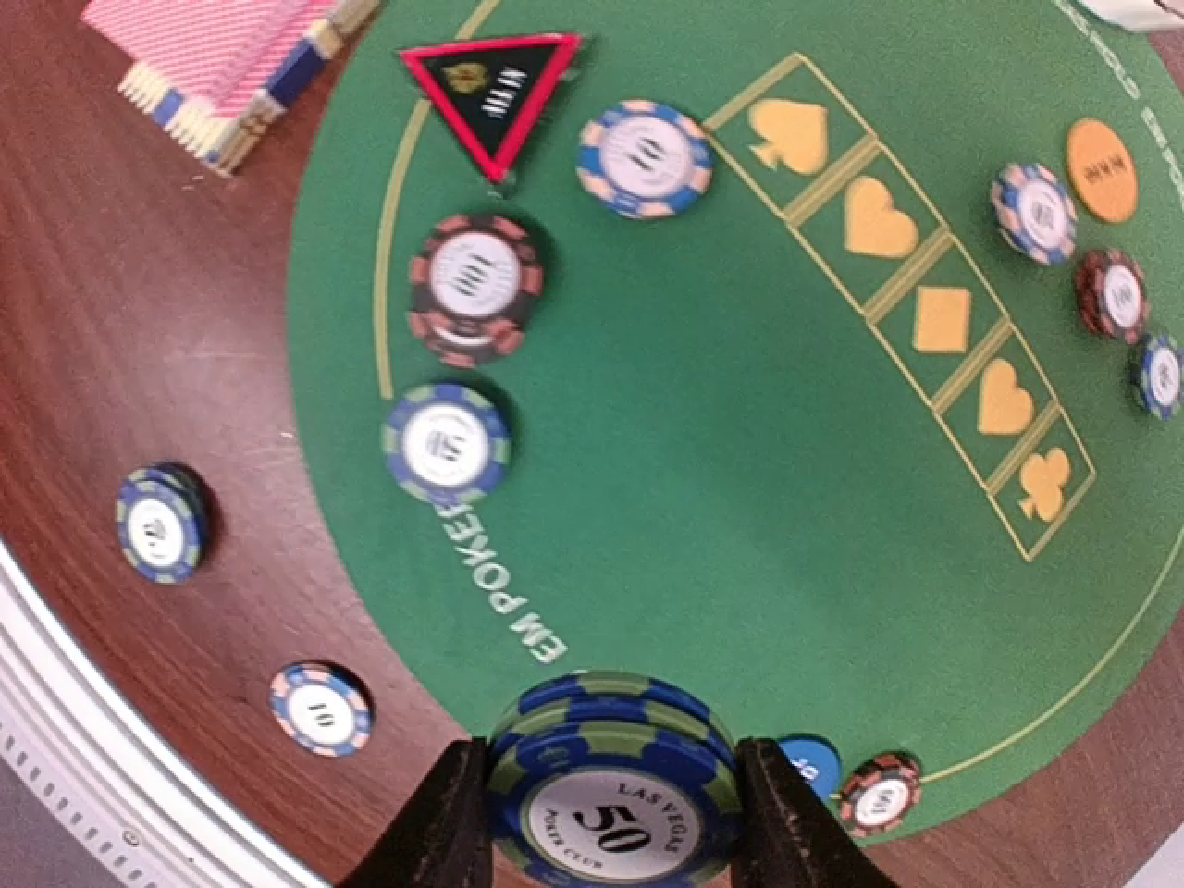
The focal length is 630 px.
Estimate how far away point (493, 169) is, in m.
0.19
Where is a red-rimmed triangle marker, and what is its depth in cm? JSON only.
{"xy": [491, 87], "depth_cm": 18.4}
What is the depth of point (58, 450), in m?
0.20
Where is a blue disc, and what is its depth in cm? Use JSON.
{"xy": [446, 439], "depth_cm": 19.7}
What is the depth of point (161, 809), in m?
0.22
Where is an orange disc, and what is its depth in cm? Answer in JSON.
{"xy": [1103, 176], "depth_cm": 20.8}
